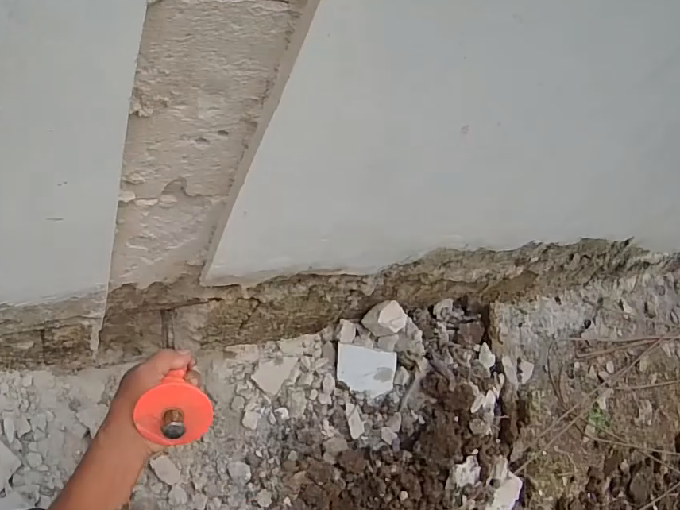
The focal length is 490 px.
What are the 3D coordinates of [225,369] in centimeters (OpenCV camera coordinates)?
(-18.1, 18.2, 75.3)

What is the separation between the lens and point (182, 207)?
0.439 m

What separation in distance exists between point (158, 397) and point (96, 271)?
0.451 feet

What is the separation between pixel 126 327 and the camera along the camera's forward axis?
65.3cm

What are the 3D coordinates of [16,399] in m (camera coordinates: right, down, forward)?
(-0.418, 0.187, 0.520)

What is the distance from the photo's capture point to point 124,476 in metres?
0.400

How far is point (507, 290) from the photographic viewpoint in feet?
3.538

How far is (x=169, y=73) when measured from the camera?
0.999 ft

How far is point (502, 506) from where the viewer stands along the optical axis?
762mm

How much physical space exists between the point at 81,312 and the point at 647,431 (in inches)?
60.98

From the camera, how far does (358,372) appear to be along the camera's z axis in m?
0.829

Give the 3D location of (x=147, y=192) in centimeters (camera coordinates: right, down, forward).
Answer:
(-16.1, -5.6, 39.5)

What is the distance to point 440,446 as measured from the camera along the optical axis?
28.84 inches

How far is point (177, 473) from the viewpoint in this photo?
2.209 feet
